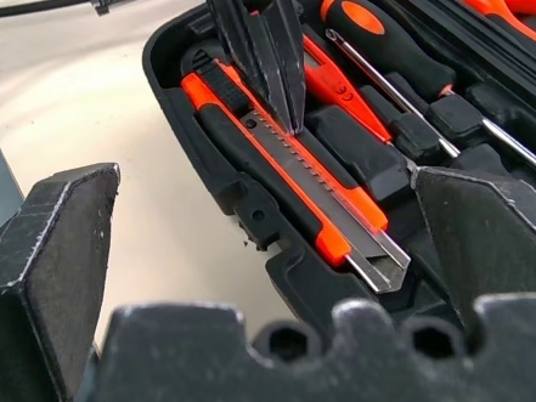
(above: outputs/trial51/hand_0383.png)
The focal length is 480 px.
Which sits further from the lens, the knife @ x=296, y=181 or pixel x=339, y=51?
pixel x=339, y=51
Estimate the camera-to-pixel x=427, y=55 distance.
about 239 mm
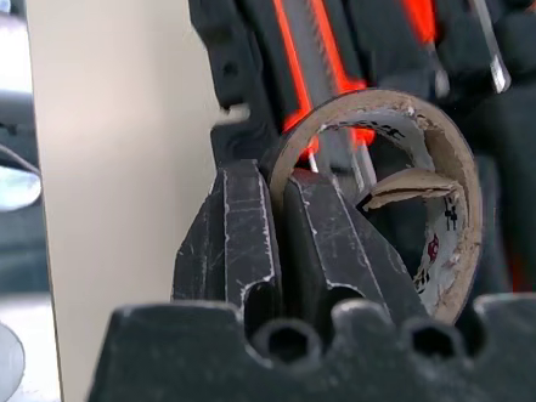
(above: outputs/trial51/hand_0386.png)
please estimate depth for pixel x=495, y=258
about 140 mm
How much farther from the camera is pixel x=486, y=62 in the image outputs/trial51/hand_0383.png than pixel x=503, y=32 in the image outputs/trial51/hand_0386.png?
60 mm
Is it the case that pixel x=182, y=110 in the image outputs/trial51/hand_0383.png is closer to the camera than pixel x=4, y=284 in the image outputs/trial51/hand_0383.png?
no
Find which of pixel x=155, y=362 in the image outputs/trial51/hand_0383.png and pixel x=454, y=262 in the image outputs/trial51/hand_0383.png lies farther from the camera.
pixel x=454, y=262 in the image outputs/trial51/hand_0383.png
